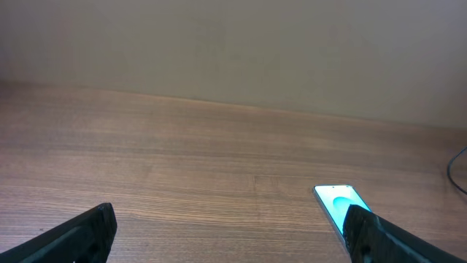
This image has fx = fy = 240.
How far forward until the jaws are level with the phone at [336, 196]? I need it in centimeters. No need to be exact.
21 centimeters from the fingertips.
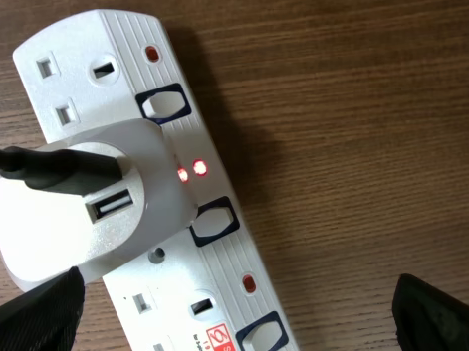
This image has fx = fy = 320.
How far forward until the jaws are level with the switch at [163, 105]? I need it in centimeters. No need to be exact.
7 centimeters from the fingertips.
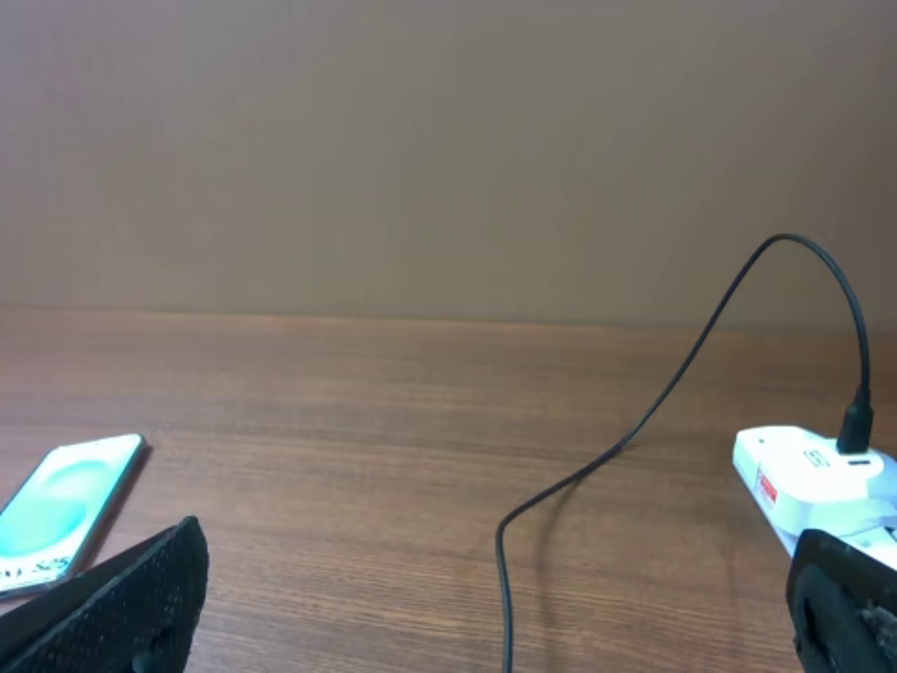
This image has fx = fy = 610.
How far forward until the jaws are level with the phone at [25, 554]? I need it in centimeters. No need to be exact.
19 centimeters from the fingertips.
